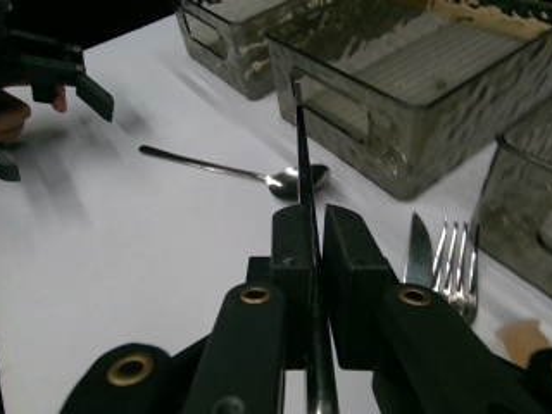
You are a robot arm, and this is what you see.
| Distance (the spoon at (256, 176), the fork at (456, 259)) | 0.151 metres |
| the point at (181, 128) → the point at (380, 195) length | 0.199 metres |
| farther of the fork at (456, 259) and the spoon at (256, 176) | The spoon |
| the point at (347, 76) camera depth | 0.229 metres |
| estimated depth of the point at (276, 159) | 0.303 metres |
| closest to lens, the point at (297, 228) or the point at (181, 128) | The point at (297, 228) |
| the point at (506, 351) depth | 0.182 metres |
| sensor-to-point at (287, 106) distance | 0.318 metres |
